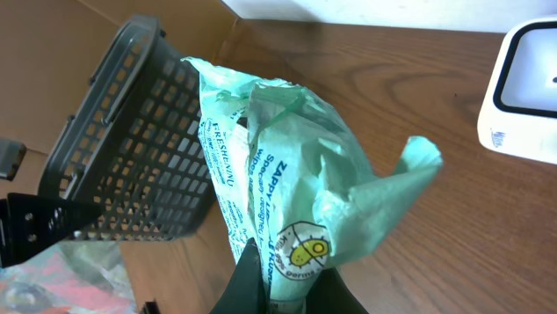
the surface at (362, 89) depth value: 485 mm
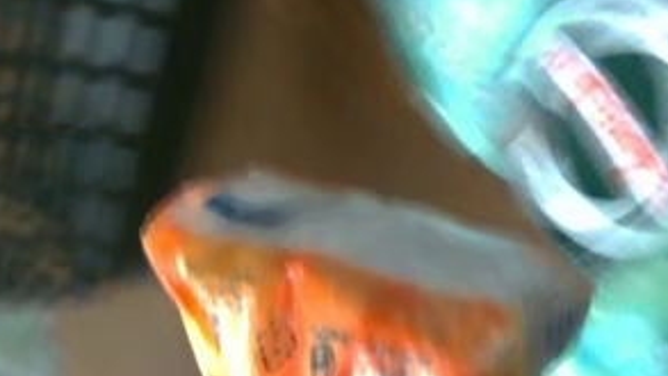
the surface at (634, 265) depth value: 147 mm
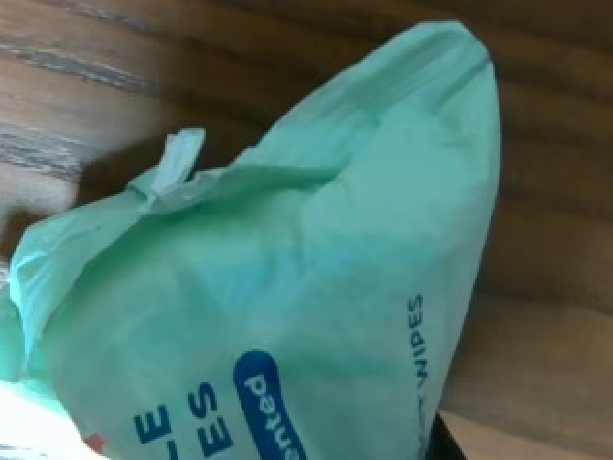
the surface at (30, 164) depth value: 87 mm
